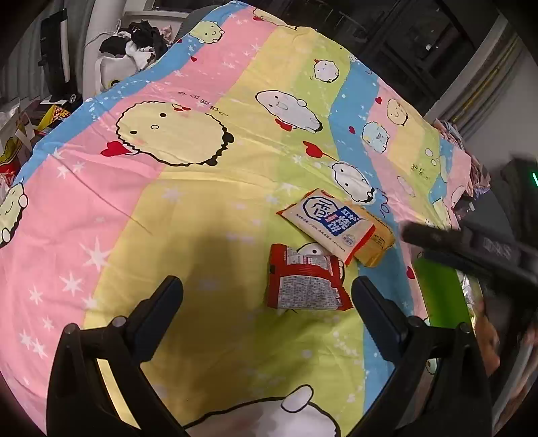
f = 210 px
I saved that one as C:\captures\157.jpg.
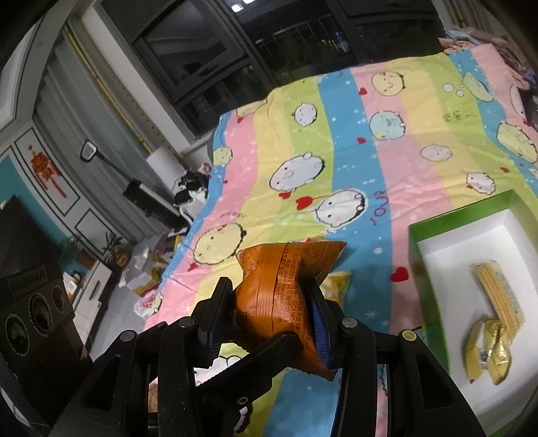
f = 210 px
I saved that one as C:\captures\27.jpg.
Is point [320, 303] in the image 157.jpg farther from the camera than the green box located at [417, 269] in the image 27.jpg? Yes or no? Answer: no
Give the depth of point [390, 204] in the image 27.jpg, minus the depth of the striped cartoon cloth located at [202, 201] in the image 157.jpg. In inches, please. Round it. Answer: 6 inches
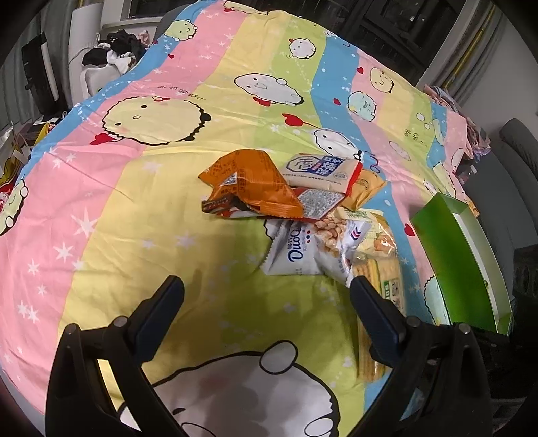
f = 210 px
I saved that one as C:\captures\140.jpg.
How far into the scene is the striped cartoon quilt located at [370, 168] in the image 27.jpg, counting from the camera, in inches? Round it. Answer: 16 inches
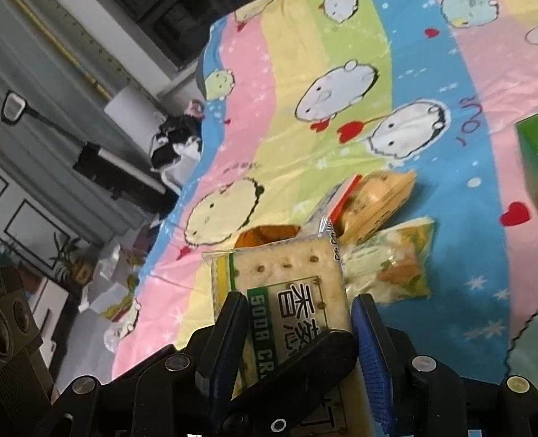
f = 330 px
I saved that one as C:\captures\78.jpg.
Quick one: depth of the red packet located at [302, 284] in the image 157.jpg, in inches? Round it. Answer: 6 inches
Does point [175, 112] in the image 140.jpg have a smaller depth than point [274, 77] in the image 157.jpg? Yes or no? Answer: yes
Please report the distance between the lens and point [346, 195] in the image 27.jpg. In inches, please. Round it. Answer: 16 inches
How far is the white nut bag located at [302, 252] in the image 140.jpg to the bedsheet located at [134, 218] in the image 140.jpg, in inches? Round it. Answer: 6 inches
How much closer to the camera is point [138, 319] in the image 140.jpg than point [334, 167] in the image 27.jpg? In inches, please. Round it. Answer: 17 inches
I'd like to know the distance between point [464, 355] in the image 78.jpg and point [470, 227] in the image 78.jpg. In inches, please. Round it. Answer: 4 inches
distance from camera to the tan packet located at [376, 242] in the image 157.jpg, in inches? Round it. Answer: 8 inches
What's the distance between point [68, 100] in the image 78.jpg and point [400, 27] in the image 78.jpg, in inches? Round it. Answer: 61 inches
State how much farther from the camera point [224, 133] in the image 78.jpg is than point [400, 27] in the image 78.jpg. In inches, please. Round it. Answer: 8 inches
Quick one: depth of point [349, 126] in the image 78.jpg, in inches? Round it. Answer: 17 inches
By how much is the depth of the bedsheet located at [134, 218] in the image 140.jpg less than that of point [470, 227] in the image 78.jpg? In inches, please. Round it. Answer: 3 inches
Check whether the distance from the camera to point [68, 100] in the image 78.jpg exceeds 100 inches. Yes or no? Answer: no
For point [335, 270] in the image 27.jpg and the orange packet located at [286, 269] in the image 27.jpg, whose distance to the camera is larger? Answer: point [335, 270] in the image 27.jpg
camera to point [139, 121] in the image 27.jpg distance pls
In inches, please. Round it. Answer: 43 inches
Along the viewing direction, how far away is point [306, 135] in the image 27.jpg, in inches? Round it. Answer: 23 inches
